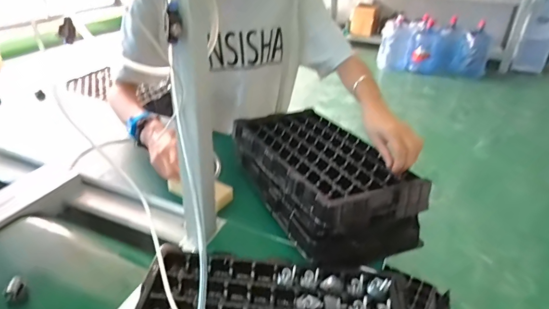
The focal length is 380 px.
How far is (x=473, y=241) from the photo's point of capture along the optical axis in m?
1.628

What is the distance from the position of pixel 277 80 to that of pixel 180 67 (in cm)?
53.3

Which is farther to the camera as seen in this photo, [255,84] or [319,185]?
[255,84]

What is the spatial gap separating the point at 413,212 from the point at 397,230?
43 mm

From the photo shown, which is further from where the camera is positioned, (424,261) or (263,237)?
(424,261)

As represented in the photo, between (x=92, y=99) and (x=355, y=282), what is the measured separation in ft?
2.852

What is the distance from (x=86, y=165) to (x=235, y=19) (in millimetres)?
470

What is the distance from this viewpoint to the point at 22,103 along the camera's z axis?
1065 mm

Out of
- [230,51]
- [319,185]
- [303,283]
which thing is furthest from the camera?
[230,51]

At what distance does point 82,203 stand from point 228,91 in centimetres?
43.2

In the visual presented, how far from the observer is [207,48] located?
1.602 ft

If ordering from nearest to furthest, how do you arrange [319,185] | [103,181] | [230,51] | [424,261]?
[319,185] → [103,181] → [230,51] → [424,261]

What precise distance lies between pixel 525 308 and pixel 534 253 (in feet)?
1.228

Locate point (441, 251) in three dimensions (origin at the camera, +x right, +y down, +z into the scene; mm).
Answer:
(649, 377, 1471)

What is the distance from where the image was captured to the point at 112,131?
0.937 meters

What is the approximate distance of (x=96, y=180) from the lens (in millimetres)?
785

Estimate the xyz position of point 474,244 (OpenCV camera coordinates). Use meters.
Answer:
(0.855, 0.384, 1.618)

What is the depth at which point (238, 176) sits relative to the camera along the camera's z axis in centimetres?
75.3

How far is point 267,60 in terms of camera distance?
955 millimetres

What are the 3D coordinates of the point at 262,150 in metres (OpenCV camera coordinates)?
(-0.022, -0.008, 0.699)

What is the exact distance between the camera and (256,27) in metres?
0.913

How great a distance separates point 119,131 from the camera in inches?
36.67

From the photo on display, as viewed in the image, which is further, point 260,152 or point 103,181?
point 103,181
